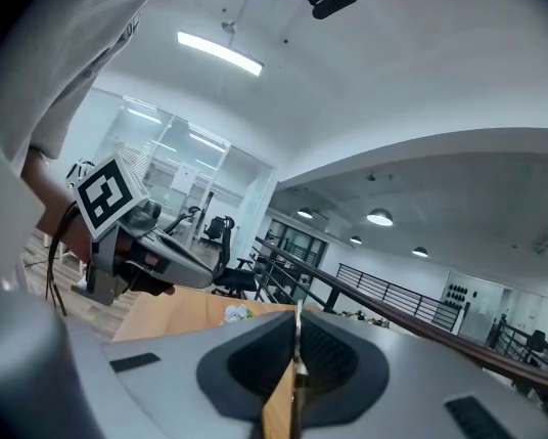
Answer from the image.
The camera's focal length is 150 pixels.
### How far is the spot at (382, 178) from the spot at (268, 111) (m)? No need to be exact. Just the number.
2.9

### What is the depth value of the spot at (306, 125) (m)? No need to be exact. Just the number.
2.9

### checking depth order, the spot at (179, 274) or the spot at (276, 156) nearer the camera?
spot at (179, 274)

### From where the camera stands, is the spot at (303, 161) or the spot at (382, 178) closer?
spot at (303, 161)

